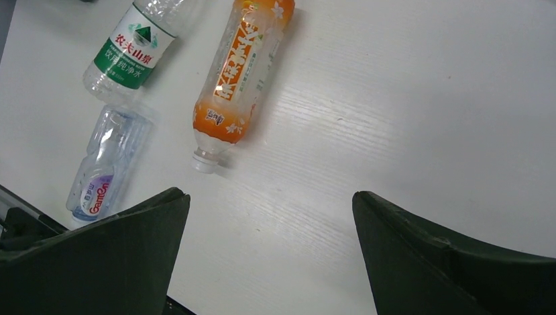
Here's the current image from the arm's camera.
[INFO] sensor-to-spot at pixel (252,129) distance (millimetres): 361
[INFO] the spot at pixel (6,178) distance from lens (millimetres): 513
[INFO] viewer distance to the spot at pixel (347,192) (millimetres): 324
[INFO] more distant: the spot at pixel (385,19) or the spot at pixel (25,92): spot at pixel (25,92)
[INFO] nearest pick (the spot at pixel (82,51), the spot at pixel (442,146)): spot at pixel (442,146)
